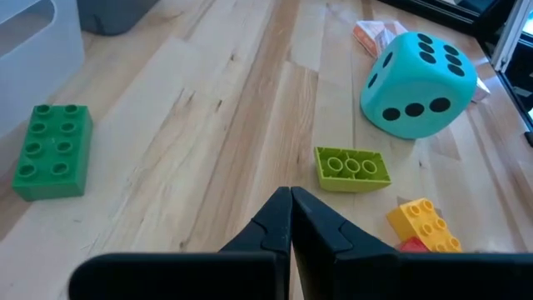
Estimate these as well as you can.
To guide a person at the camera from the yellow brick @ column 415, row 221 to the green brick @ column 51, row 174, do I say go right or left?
left
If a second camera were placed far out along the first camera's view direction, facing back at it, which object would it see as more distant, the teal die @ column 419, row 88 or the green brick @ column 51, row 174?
the green brick
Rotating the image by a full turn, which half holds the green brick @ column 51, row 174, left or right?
left
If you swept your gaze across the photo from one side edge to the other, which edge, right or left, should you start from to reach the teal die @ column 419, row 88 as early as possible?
right
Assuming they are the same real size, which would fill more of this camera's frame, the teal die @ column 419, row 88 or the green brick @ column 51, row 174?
the green brick
